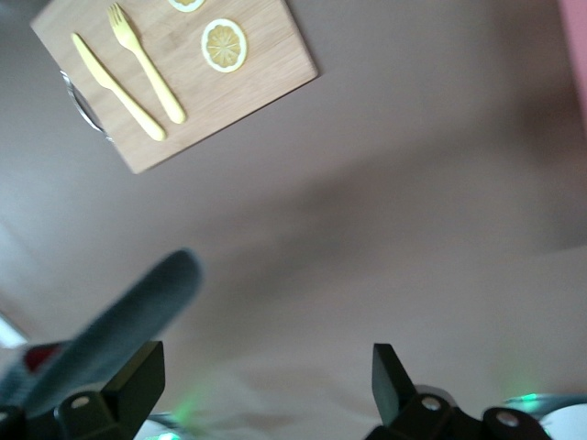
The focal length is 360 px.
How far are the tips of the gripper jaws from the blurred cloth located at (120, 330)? 19.7 centimeters
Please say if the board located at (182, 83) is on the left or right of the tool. left
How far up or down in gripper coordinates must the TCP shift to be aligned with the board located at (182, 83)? up 20.6 centimeters
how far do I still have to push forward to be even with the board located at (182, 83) 33.5 centimeters
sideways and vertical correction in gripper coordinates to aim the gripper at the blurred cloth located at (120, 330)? left 13.7 centimeters / down 4.9 centimeters
